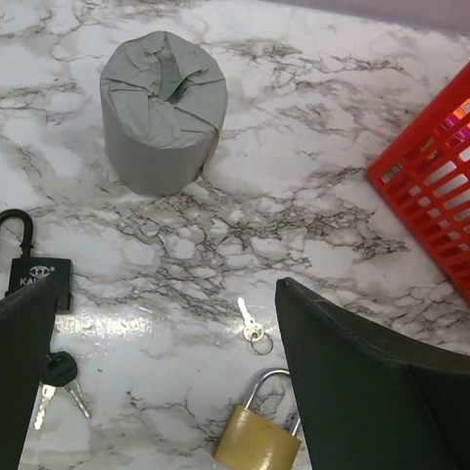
### To bring the key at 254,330 to the black padlock at 27,269, should the robot move it toward the left or the right side of the image?
left

### Which way along the left-right axis of the frame is the hand from the brass padlock at 254,445?
left

### In the camera view, which way is the grey tape roll from the key: left or right?
left

